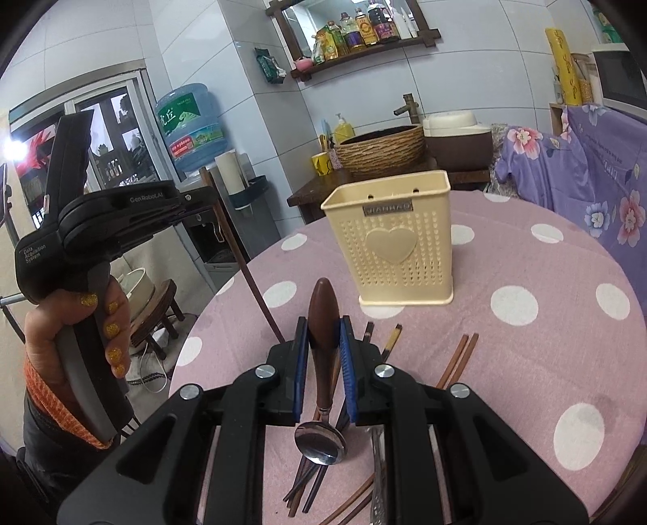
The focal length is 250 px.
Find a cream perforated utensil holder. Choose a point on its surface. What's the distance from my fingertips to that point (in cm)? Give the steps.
Where the fingertips would meet: at (325, 329), depth ≈ 12.9 cm
Cream perforated utensil holder: at (392, 225), depth ≈ 25.5 cm
Ahead = object depth − fingertip depth = 25.5 − 12.9 = 12.6 cm
Right of the fingertips ≈ 7.2 cm
Down from the fingertips ≈ -7.4 cm
Total distance = √(ahead² + right² + down²) = √(12.6² + 7.2² + (-7.4)²) = 16.3 cm
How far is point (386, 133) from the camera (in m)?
1.03
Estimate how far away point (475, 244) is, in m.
0.36
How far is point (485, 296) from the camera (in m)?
0.27
